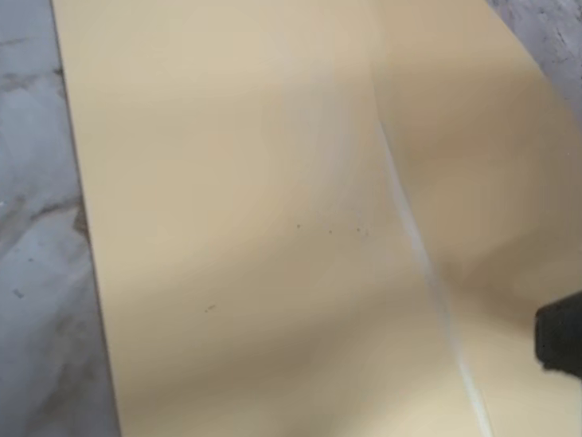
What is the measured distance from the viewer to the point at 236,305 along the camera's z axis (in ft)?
0.450

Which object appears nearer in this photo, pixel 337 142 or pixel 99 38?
pixel 99 38

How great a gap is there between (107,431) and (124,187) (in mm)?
53

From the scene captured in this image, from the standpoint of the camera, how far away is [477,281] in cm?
18.1

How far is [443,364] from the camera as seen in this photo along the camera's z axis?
163 millimetres

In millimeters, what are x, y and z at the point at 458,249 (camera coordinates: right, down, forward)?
(59, 11, 181)

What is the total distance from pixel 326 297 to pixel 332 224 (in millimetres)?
21

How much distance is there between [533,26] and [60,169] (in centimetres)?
22.4

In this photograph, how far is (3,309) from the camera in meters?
0.113

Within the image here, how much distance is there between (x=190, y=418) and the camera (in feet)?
0.402

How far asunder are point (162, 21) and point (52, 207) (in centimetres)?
5.9

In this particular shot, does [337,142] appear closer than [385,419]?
No

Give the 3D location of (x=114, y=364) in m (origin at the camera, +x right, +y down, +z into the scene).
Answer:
(-0.039, 0.030, 0.119)

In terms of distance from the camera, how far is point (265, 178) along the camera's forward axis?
0.154 metres

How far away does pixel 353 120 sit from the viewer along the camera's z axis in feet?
0.582

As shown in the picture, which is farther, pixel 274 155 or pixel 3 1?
pixel 274 155

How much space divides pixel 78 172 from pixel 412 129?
112 mm

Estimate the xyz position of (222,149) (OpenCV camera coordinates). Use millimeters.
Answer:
(-18, -17, 150)

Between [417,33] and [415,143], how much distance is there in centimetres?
4.7

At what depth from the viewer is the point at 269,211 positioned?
0.150m

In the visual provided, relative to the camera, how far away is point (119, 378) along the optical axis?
0.118m
